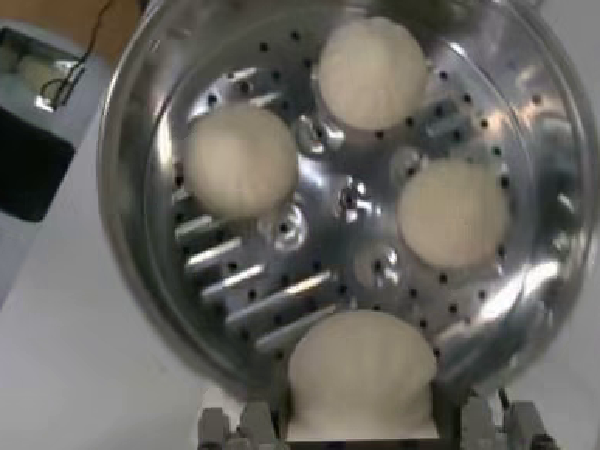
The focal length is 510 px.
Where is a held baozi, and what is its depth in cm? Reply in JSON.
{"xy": [362, 368], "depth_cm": 22.9}
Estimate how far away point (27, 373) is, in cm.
46.7
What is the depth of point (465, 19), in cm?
35.3
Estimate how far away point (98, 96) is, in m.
1.046
